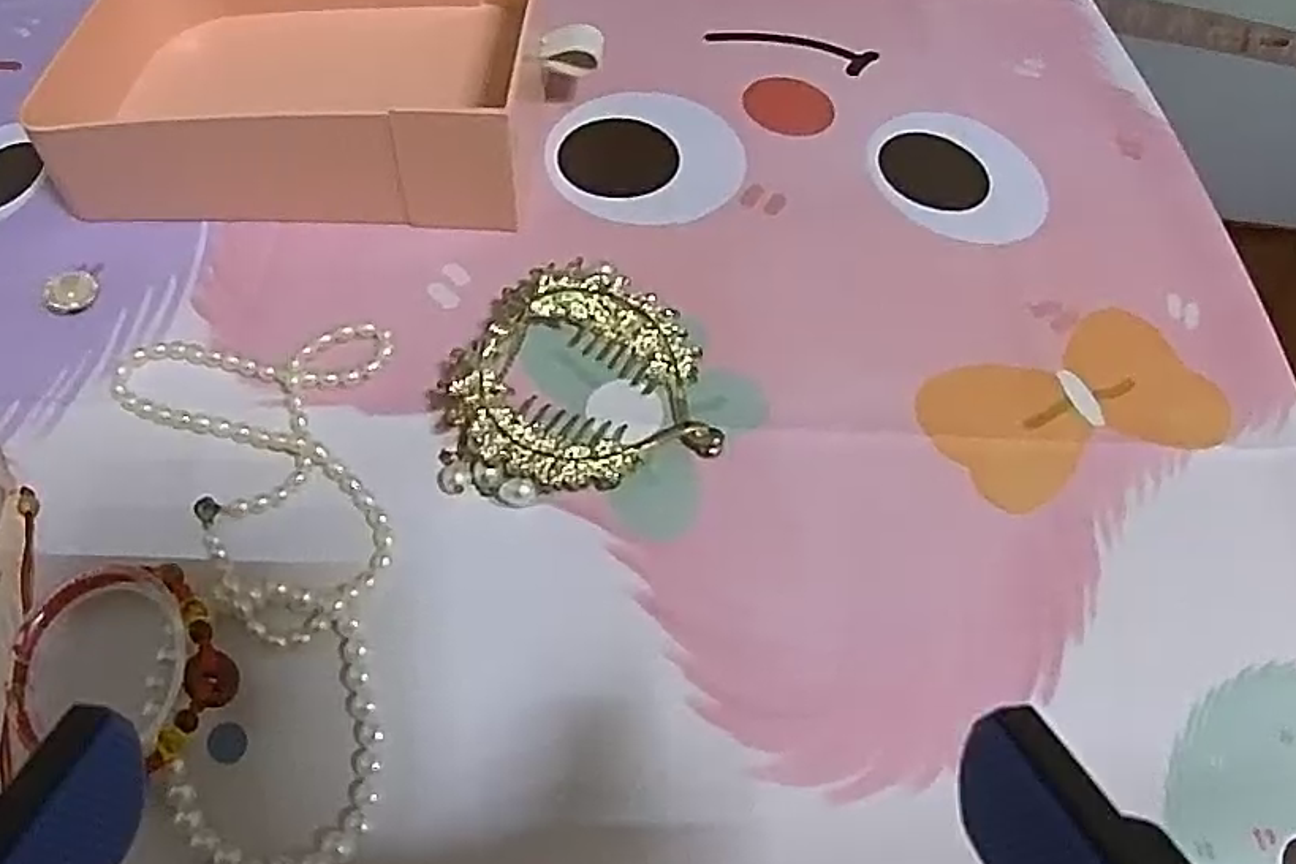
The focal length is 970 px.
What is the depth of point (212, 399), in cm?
27.2
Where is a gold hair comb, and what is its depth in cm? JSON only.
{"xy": [511, 450], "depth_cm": 25.5}
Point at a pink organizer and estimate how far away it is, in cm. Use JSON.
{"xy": [317, 65], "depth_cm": 35.5}
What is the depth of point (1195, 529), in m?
0.23
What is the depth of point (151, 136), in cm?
27.9
